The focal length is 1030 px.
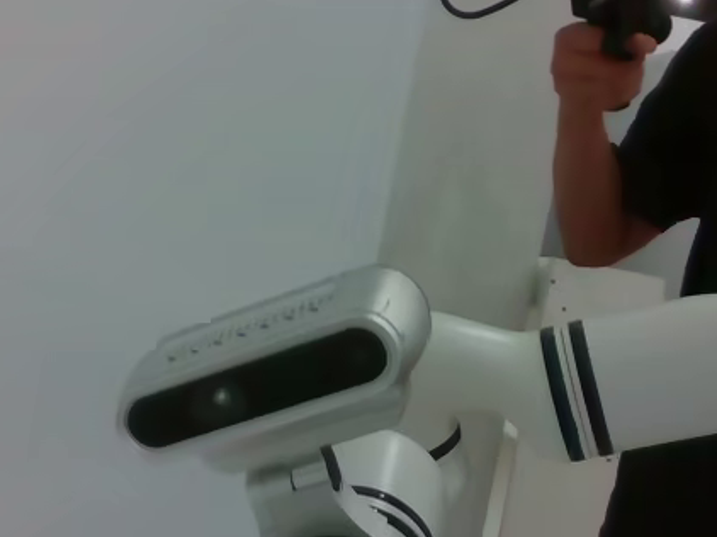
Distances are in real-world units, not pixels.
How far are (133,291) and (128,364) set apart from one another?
0.050m

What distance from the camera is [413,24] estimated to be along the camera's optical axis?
0.703 m

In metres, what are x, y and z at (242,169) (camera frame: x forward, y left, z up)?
(0.692, 0.078, 0.066)

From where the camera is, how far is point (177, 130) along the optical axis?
682 millimetres

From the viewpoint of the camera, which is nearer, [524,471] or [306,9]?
[306,9]

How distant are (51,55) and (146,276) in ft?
0.501

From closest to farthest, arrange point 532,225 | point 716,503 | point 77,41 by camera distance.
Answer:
point 77,41 → point 716,503 → point 532,225

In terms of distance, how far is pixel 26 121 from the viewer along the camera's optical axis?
66.5 centimetres

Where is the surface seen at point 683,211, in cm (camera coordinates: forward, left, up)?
(89.6, -27.3, 4.7)

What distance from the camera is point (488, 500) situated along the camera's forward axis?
5.046ft

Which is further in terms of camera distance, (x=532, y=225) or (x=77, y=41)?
(x=532, y=225)

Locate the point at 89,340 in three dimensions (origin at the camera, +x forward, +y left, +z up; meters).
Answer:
(0.686, 0.181, -0.048)

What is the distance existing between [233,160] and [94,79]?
0.102m

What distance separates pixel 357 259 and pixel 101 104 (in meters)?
0.198

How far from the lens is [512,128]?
1.423 meters

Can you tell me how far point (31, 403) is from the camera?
2.245 feet

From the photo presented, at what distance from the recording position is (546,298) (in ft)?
4.773

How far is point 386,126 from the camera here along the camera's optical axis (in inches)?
27.81

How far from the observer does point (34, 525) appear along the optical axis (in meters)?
0.694

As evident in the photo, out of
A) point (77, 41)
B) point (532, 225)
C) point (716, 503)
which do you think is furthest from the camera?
point (532, 225)

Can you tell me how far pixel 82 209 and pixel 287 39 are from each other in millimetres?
175

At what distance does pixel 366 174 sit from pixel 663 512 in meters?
0.381

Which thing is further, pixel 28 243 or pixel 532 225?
pixel 532 225
